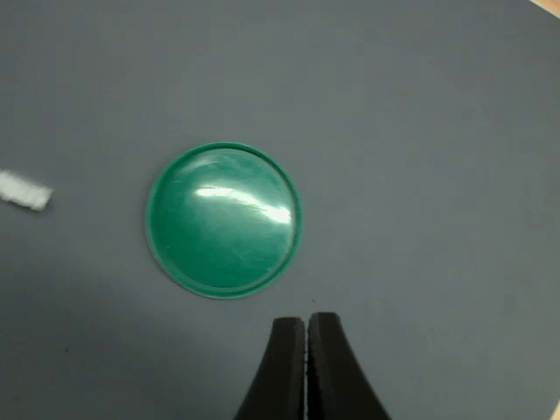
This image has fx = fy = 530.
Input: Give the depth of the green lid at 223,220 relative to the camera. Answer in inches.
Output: About 11.8 in.
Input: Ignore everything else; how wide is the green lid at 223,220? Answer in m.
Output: Roughly 0.087 m.
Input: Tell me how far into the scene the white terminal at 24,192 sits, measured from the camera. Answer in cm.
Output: Its depth is about 28.8 cm.
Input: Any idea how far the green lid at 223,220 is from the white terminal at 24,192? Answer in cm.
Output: The distance is about 10.7 cm.
